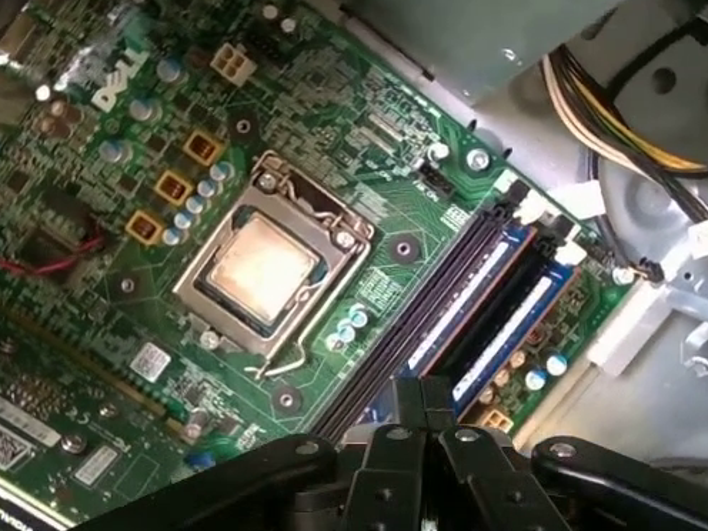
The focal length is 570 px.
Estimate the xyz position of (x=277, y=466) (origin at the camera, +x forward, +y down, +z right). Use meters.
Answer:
(0.107, 0.037, -0.014)

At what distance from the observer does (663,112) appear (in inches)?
8.44

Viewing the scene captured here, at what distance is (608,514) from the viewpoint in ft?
0.34

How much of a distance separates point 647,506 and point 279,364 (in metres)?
0.15

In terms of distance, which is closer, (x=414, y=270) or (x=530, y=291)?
(x=530, y=291)

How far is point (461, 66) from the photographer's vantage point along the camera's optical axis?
0.18m

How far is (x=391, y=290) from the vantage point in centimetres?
21.7

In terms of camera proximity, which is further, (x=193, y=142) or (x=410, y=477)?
(x=193, y=142)

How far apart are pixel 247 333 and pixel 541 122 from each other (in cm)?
13.9

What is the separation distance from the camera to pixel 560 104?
0.649 feet

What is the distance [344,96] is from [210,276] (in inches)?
3.28

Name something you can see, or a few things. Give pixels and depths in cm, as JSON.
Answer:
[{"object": "graphics card", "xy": [4, 414], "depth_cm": 17.1}, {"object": "motherboard", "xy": [346, 173], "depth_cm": 21.1}, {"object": "bare processor", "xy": [261, 264], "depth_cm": 21.1}]

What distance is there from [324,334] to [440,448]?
10.4 cm

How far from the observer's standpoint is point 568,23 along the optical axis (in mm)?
105

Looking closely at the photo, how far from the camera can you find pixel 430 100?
206mm

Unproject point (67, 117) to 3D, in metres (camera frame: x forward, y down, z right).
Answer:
(0.207, -0.054, -0.104)

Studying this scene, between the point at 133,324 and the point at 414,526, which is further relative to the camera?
the point at 133,324

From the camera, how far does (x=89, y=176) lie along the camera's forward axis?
0.21 metres
